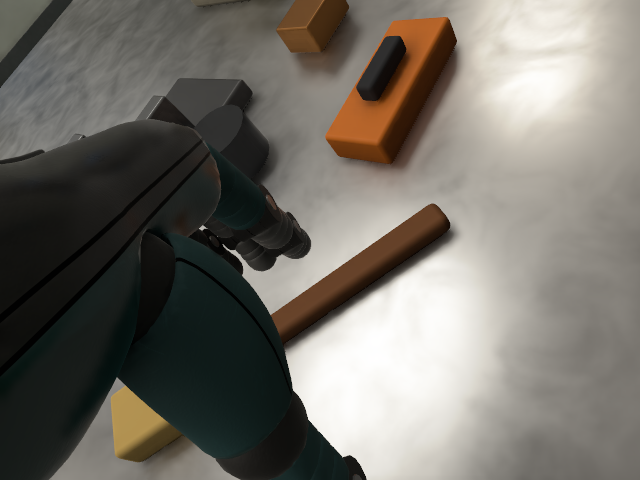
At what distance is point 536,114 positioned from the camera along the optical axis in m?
0.369

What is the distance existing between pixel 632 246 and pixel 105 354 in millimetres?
306

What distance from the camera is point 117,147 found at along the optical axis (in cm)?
10.0

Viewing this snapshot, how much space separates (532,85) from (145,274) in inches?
14.90

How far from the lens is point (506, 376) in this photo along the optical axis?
28.8 centimetres

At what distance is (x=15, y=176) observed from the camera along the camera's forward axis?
72 mm

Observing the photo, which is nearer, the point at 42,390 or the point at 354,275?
the point at 42,390

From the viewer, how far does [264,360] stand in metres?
0.098

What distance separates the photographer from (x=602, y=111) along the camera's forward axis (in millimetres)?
343

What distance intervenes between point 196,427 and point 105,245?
1.66 inches

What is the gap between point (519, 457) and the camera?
10.42 inches

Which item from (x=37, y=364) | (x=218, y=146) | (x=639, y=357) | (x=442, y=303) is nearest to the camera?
(x=37, y=364)

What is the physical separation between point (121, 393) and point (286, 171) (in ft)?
0.789

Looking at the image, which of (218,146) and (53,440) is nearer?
(53,440)

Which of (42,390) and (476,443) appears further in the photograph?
(476,443)

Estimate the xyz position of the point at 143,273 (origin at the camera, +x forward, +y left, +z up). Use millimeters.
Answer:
(84, 30, -6)

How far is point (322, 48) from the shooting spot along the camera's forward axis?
1.792ft

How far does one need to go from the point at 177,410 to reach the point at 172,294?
0.92 inches

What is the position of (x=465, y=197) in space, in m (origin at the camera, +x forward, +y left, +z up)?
(0.363, -0.106, 0.031)

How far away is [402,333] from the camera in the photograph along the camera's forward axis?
13.13 inches

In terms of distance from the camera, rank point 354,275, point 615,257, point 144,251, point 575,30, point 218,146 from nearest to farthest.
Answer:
point 144,251, point 615,257, point 354,275, point 575,30, point 218,146

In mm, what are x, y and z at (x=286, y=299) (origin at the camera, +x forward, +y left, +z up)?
(398, 27, -48)

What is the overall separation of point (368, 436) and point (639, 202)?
21.9 centimetres
